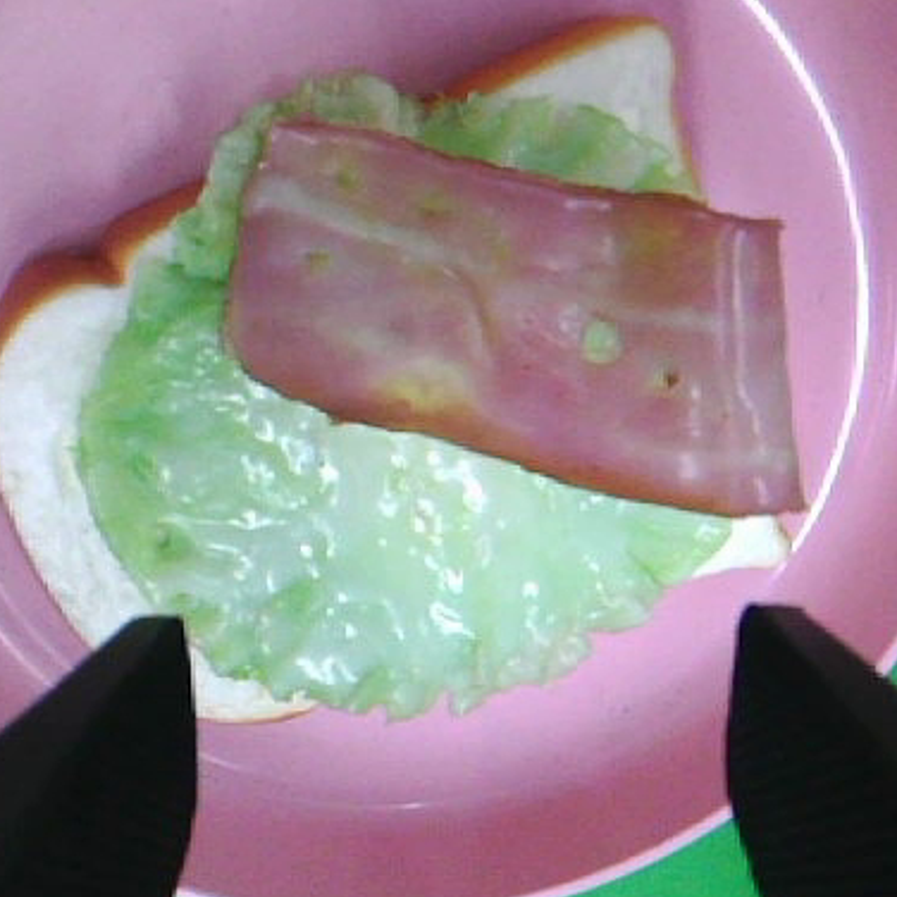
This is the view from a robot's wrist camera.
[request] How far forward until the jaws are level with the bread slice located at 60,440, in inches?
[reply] I'd say 3.1 in.
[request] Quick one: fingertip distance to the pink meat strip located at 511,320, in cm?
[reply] Looks like 6.8 cm.
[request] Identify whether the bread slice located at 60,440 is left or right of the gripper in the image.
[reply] From what I can see, left.
